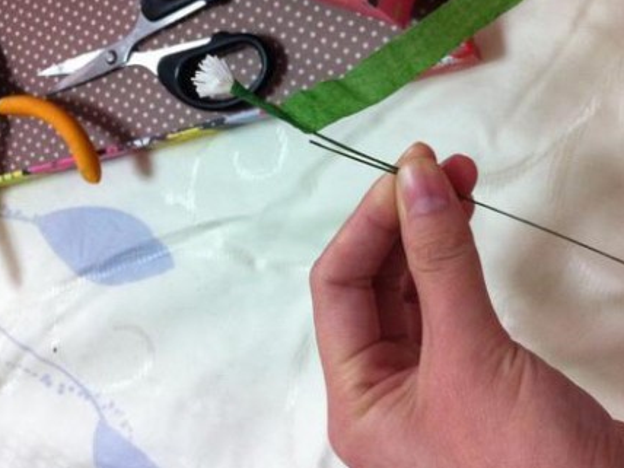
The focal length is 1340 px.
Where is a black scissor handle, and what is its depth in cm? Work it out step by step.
Pixel: (193, 59)
Opposite edges: (161, 82), (271, 56)
Apparent span = sqrt((271 - 161)^2 + (82 - 56)^2) = 113 px
Physical span ≈ 5.0 cm
Distance = focal length * physical span / apparent span = 1340 * 5.0 / 113 = 59.3 cm
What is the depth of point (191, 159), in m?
0.611
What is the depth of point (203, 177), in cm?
60.9
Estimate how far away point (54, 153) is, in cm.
61.9
